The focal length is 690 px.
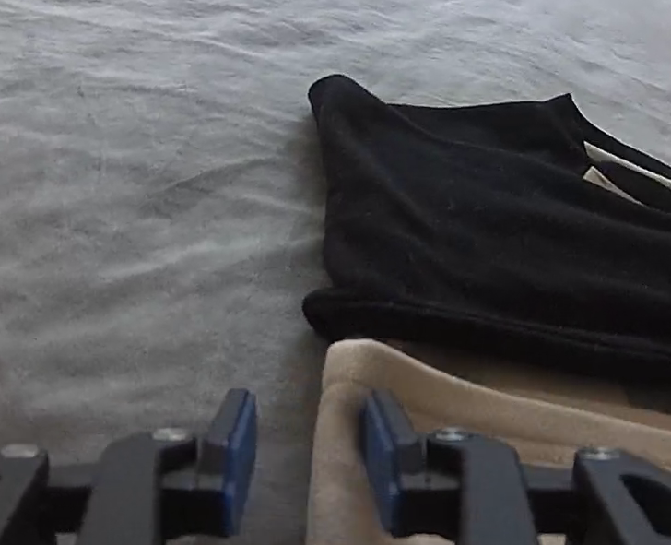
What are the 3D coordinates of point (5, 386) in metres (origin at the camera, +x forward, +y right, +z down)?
(0.162, -0.085, 0.030)

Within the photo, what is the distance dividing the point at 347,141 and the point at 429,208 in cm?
4.3

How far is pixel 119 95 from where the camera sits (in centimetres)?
27.6

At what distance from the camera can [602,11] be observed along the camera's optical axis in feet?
2.01

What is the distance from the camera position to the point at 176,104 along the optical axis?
10.96 inches

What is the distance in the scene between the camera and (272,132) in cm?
28.1

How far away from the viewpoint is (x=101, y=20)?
327mm

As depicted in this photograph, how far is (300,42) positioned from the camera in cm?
35.8

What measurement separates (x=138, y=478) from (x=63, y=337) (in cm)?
10.4

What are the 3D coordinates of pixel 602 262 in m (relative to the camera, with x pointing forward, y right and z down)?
(0.245, 0.100, -0.003)

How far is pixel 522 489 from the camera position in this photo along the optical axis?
0.09 m

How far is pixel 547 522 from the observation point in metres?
0.10

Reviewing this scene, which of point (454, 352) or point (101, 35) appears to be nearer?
point (454, 352)

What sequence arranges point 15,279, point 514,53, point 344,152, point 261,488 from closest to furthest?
point 261,488 < point 15,279 < point 344,152 < point 514,53

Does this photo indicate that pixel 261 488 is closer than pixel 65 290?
Yes

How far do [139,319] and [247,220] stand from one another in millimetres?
60

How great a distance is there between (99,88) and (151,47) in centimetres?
5.1

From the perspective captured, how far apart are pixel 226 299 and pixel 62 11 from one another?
219 millimetres

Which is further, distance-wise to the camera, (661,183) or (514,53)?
(514,53)

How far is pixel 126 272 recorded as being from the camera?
203 mm

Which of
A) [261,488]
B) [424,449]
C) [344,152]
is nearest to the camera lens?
[424,449]

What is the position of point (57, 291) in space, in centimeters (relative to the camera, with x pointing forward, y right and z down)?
(18.9, -8.1, 0.6)
